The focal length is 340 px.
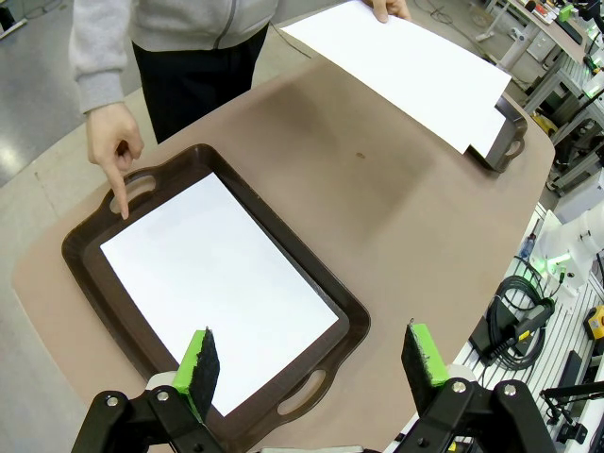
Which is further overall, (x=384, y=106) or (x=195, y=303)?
(x=384, y=106)

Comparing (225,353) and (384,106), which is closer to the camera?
(225,353)

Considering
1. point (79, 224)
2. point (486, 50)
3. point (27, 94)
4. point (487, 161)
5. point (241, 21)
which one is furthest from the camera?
point (486, 50)

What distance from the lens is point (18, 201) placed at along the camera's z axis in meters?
1.261

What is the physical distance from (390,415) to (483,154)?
1.878 ft

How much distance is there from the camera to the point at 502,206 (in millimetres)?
637

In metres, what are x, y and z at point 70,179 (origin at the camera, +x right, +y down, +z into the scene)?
(-1.111, -0.245, 1.365)

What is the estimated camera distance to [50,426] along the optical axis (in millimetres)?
941

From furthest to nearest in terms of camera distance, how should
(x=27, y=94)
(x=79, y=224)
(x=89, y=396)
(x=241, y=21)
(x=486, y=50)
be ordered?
(x=486, y=50) → (x=27, y=94) → (x=241, y=21) → (x=79, y=224) → (x=89, y=396)

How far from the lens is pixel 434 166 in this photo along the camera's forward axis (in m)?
0.634

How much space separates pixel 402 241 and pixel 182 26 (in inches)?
21.95

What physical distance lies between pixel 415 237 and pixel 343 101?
307mm

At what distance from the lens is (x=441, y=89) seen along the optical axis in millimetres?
399

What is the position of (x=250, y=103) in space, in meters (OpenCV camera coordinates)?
(-0.095, -0.238, 0.602)

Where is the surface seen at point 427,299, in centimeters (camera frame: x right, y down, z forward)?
(20.6, 11.2, 52.2)

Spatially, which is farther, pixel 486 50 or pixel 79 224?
pixel 486 50

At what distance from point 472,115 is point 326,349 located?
0.369 m

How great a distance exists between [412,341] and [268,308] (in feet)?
1.168

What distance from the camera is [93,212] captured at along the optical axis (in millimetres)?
439

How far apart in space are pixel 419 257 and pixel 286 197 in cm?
24.2

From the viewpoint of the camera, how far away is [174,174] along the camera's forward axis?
508 mm

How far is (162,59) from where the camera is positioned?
0.610 meters

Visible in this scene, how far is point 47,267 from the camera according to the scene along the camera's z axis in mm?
417
